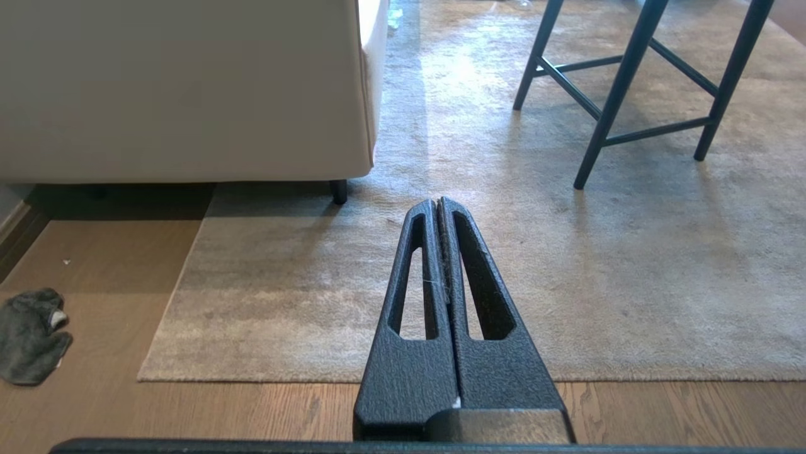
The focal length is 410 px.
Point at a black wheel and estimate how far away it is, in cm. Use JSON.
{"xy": [340, 200], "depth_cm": 102.0}
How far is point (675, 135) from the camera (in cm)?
116.6
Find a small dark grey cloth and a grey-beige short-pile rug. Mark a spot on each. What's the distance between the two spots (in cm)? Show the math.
Small dark grey cloth: pixel (34, 345), depth: about 76.9 cm
Grey-beige short-pile rug: pixel (650, 262), depth: about 90.0 cm
Gap across the image: about 126.4 cm
Depth gap = 90.0 - 76.9 = 13.1 cm
Total distance = sqrt(gap across the image^2 + depth gap^2) = sqrt(126.4^2 + 13.1^2) = 127.1 cm
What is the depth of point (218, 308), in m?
0.844
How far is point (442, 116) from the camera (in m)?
1.242
